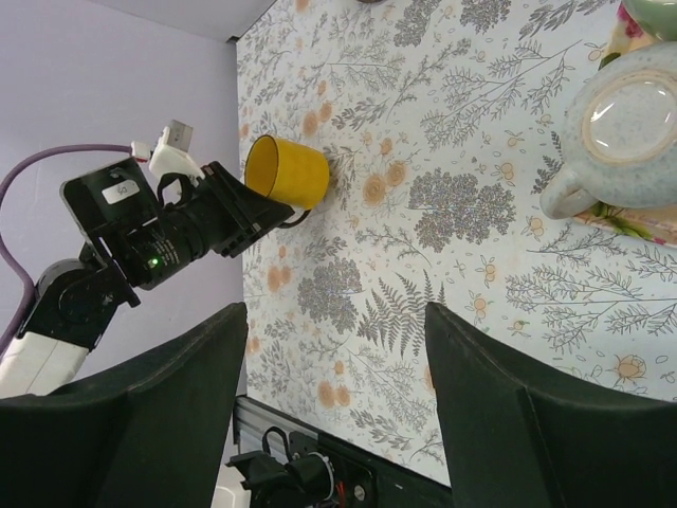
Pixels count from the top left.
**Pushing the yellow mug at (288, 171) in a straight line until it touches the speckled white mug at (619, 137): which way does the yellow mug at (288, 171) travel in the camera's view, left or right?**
Right

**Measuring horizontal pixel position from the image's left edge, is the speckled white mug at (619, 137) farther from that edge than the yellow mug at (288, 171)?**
Yes

